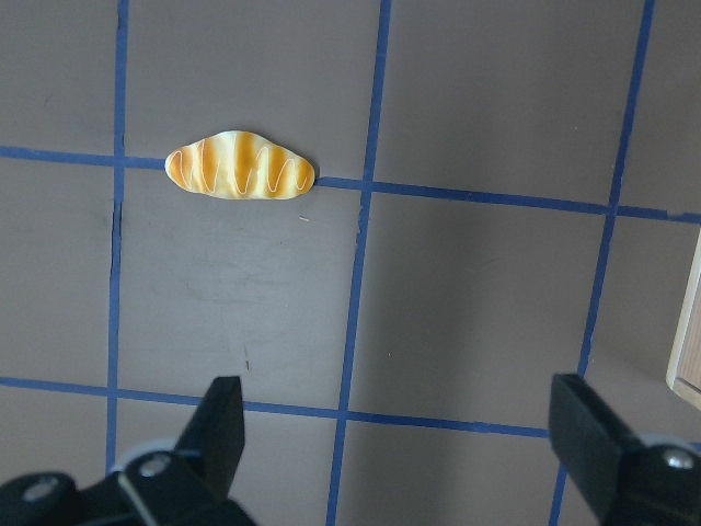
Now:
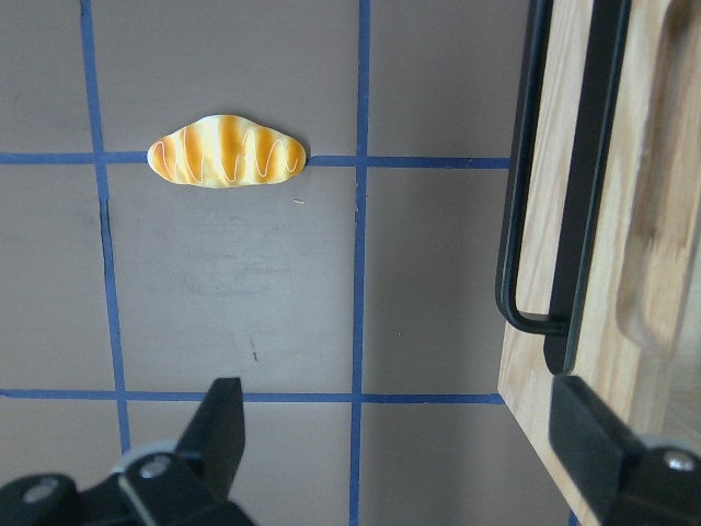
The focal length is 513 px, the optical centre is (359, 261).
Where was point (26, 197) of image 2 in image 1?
[44, 192]
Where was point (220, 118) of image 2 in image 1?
[238, 134]
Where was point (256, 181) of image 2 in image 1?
[266, 196]
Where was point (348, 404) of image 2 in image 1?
[334, 421]
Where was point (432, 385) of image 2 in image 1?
[417, 408]
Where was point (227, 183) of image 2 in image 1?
[238, 195]
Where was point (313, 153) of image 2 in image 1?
[322, 175]
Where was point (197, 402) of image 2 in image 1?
[187, 405]
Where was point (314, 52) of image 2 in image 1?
[332, 80]
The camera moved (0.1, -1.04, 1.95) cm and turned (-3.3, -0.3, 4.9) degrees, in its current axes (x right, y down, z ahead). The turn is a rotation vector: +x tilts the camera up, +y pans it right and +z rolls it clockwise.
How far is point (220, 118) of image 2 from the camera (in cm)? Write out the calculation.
Match in image 1: (238, 134)
Lens distortion: small
Without the rotation = (238, 134) rotated by (3.3, 0.3, -4.9) degrees = (227, 113)
Shift in x = 227 - 220 = 7 px, too small to triangulate
Depth by eye ≈ 44.7 cm
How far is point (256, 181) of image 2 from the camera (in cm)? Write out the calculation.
Match in image 1: (266, 196)
Lens distortion: small
Without the rotation = (266, 196) rotated by (3.3, 0.3, -4.9) degrees = (261, 174)
Shift in y = 174 - 181 = -7 px, too small to triangulate
Depth by eye ≈ 45.8 cm
